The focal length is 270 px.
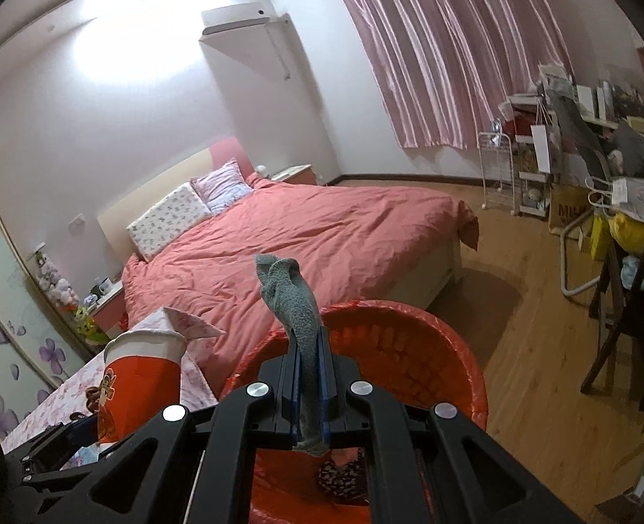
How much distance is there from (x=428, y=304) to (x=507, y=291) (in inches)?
16.06

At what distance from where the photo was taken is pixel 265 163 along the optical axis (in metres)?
2.577

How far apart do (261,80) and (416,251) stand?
2531 millimetres

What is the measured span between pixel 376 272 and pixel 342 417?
2.431ft

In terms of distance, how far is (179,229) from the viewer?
6.238 ft

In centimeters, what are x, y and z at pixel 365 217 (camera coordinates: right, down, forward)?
(17.5, -18.0, 107.4)

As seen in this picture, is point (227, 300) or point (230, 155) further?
point (230, 155)

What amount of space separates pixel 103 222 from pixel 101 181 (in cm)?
36.0

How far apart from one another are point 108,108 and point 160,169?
2.681 ft

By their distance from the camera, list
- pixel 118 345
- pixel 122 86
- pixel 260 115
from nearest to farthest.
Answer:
pixel 118 345
pixel 122 86
pixel 260 115

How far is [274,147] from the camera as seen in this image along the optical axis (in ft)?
8.521

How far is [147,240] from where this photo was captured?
1.780 metres

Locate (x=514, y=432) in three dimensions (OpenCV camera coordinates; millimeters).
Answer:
(624, 534, 573)

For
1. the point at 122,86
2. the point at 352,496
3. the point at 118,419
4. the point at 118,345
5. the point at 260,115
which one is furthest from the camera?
the point at 260,115

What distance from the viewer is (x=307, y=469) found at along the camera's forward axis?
32.1cm

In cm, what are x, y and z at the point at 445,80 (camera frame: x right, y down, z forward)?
(94.8, -137.9, 157.0)

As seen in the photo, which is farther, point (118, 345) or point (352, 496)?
point (352, 496)

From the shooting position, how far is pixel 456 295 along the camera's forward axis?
1.161m

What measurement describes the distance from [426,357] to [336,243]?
0.714m

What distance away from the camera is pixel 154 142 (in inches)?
73.68

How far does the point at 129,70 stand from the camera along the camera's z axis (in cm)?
150.4

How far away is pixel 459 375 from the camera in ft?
0.705
